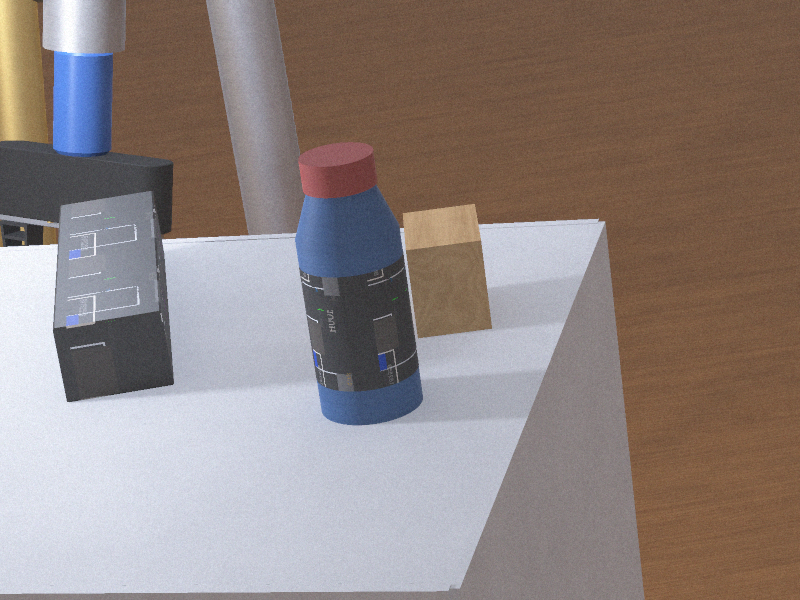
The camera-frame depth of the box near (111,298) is 39in.
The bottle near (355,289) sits 35in from the camera.
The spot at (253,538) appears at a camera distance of 33in.
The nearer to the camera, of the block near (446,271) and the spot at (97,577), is the spot at (97,577).
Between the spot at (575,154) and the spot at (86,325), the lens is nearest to the spot at (86,325).
